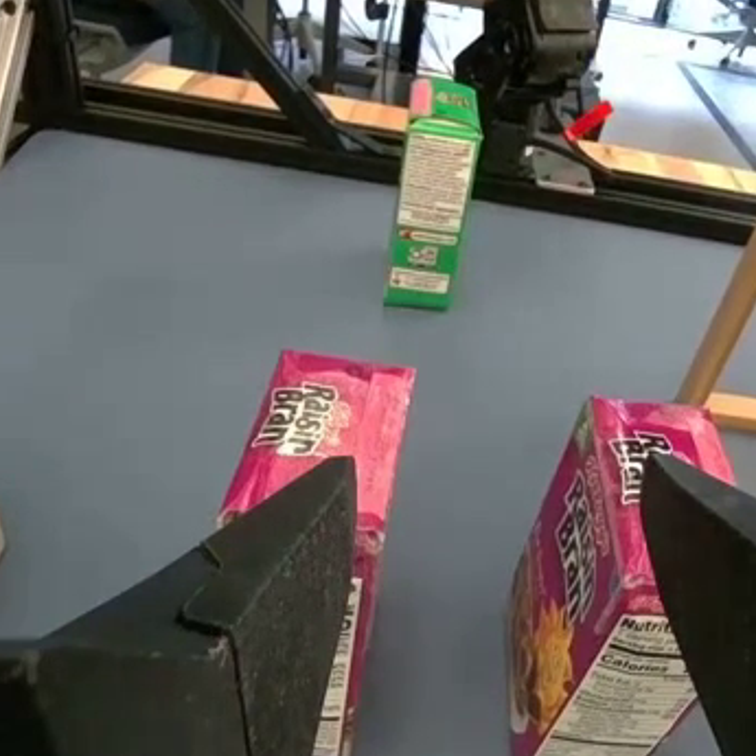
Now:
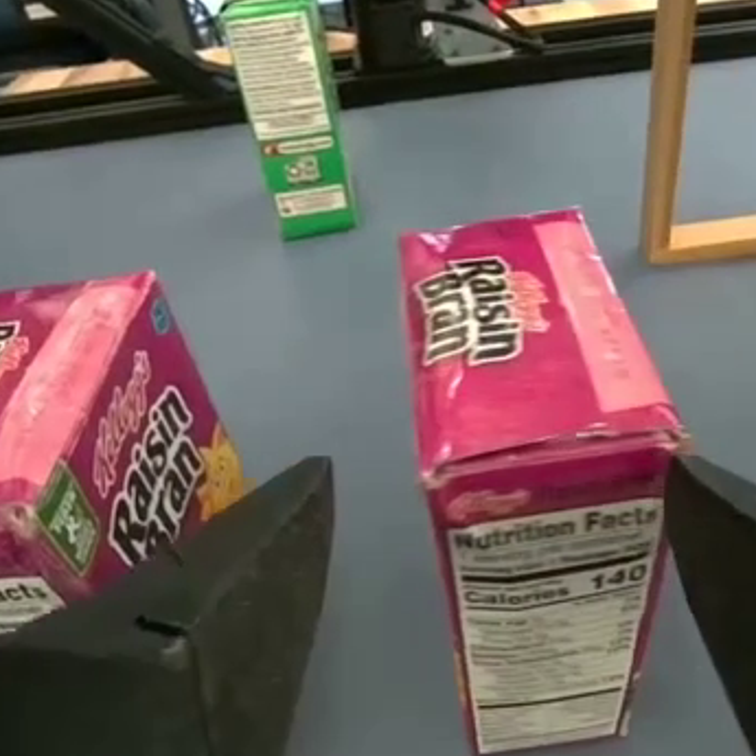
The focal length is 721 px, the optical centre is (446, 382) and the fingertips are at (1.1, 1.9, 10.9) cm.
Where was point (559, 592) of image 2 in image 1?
[661, 669]
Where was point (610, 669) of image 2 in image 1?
[653, 730]
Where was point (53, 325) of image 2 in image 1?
[364, 399]
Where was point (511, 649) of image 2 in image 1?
[605, 699]
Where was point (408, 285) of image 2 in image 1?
[602, 438]
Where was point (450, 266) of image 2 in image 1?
[634, 434]
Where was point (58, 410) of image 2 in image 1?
[381, 469]
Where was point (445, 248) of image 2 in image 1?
[629, 419]
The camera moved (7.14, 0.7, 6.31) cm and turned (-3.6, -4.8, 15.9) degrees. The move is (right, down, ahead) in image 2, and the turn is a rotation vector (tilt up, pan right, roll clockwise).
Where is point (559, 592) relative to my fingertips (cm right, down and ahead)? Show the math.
In image 1: (661, 669)
Lens distortion: small
With the camera's turn undone = (661, 669) rotated by (3.6, 4.8, -15.9) degrees = (789, 548)
Shift in x = 789 - 559 = 230 px
Pixels from centre = 789 - 446 = 343 px
Depth = (focal length * move right - pixels from centre * move ahead) / shift = (721 * 7.14 - 343 * 6.31) / 230 = (5147.94 - 2164.33) / 230 = 2983.61 / 230 = 13.0 cm
Right of the camera = (x - centre x) * depth / focal length = (559 - 446) * 13.0 / 721 = 2.0 cm
Down from the camera = (y - centre y) * depth / focal length = (592 - 382) * 13.0 / 721 = 3.8 cm
From the fingertips = (right, down, depth) - fingertips = (2.0, 3.8, 13.0) - (1.1, 1.9, 10.9) = (0.9, 1.9, 2.1) cm
Between the fingers? no
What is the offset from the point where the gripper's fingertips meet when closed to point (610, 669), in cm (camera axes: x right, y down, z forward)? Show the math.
In image 1: (653, 730)
Lens distortion: small
With the camera's turn undone = (653, 730) rotated by (3.6, 4.8, -15.9) degrees = (796, 609)
Shift in x = 796 - 610 = 186 px
Pixels from centre = 796 - 446 = 350 px
Depth = (focal length * move right - pixels from centre * move ahead) / shift = (721 * 7.14 - 350 * 6.31) / 186 = (5147.94 - 2208.5) / 186 = 2939.44 / 186 = 15.8 cm
Right of the camera = (x - centre x) * depth / focal length = (610 - 446) * 15.8 / 721 = 3.6 cm
Down from the camera = (y - centre y) * depth / focal length = (669 - 382) * 15.8 / 721 = 6.3 cm
From the fingertips = (right, down, depth) - fingertips = (3.6, 6.3, 15.8) - (1.1, 1.9, 10.9) = (2.5, 4.4, 4.9) cm
Between the fingers? no
